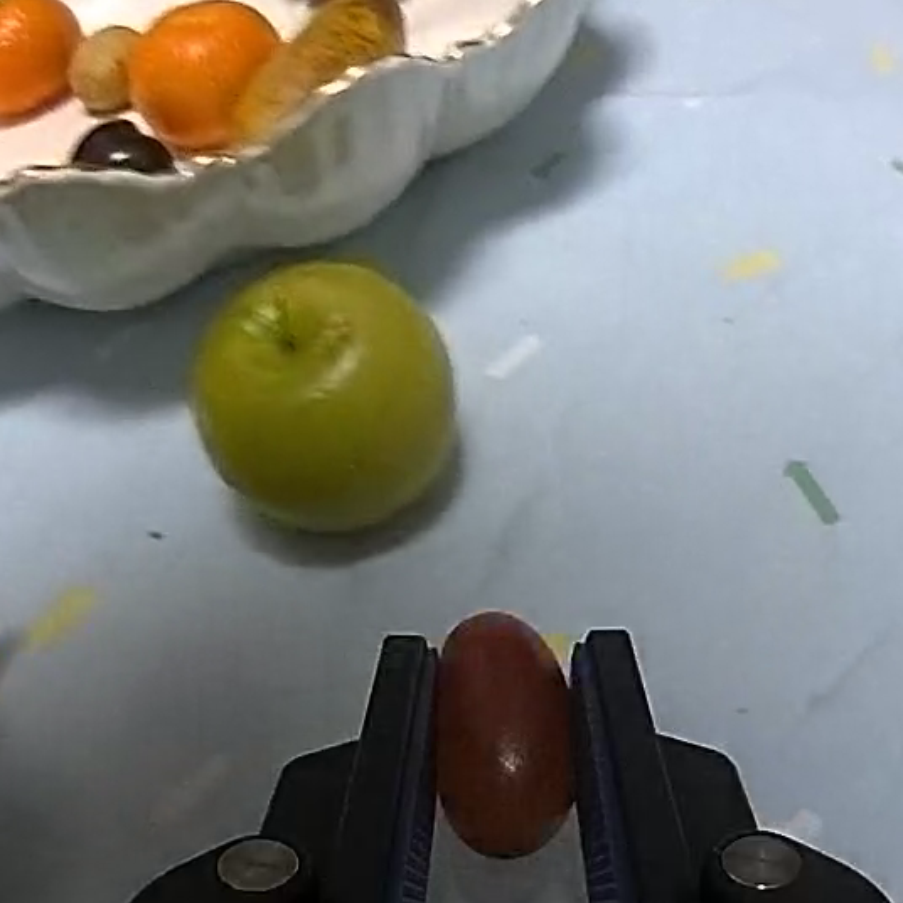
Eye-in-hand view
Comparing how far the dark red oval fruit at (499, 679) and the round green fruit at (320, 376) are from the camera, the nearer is the dark red oval fruit.
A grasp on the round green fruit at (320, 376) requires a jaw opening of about 0.046 metres.
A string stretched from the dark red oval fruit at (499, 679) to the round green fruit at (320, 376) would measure 0.074 metres.
